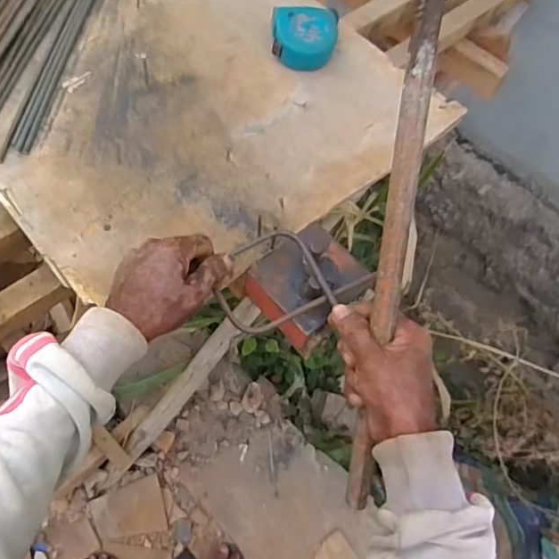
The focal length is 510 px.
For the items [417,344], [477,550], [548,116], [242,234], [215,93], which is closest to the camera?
[477,550]

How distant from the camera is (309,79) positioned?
2.138 ft

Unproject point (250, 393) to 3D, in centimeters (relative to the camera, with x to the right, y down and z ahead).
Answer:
(-9.8, 32.4, 147.3)

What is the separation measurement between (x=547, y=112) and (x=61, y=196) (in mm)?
1106

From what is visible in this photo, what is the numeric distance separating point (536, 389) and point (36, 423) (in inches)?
59.40

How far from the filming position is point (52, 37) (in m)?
0.622

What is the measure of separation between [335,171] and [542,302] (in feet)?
3.486

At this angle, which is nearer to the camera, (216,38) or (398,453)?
(398,453)

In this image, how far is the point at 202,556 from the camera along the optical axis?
1.284 meters

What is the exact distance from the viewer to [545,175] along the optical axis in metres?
1.328

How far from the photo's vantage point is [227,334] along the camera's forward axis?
1.243m

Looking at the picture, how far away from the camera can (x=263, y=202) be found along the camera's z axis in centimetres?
57.2

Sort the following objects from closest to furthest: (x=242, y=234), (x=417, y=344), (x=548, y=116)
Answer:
(x=417, y=344), (x=242, y=234), (x=548, y=116)

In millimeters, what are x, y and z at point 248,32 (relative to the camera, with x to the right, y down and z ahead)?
(-47, -332, 677)

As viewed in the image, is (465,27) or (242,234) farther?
(465,27)

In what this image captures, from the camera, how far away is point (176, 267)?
1.419 feet

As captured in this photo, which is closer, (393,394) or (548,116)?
(393,394)

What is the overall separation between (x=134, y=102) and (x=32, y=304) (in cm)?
27.3

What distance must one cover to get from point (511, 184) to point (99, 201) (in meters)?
1.147

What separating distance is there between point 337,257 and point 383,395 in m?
0.165

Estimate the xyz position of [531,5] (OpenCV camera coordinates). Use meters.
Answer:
(0.478, -0.537, 1.079)

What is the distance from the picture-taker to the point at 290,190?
1.914 feet

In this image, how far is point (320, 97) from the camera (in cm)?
64.3
